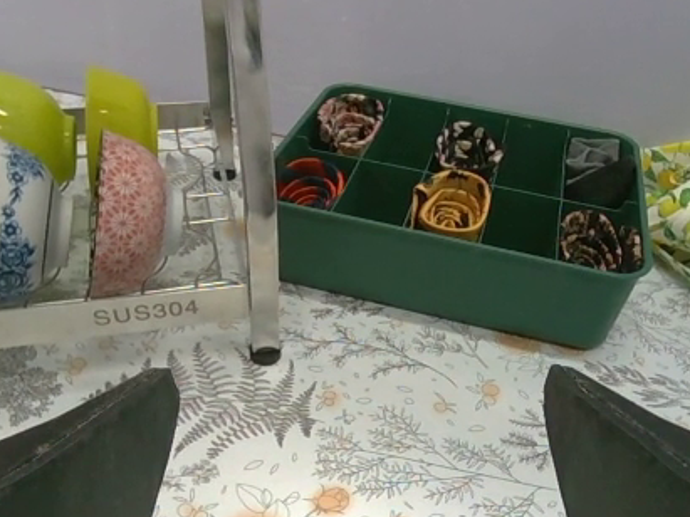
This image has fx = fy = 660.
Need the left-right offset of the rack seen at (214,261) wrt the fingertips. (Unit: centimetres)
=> left: 12.9 cm
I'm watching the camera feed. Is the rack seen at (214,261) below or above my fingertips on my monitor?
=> above
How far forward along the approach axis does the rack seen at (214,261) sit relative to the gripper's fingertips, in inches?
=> 12.0 in
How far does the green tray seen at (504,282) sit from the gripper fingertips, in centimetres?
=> 35.6 cm
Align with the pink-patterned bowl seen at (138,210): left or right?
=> left
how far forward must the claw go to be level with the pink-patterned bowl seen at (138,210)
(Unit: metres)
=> 0.231 m
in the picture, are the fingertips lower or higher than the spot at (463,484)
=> higher
